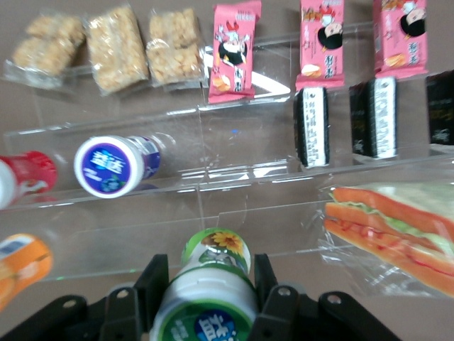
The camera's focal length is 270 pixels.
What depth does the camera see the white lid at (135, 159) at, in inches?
9.3
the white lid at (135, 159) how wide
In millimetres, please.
60
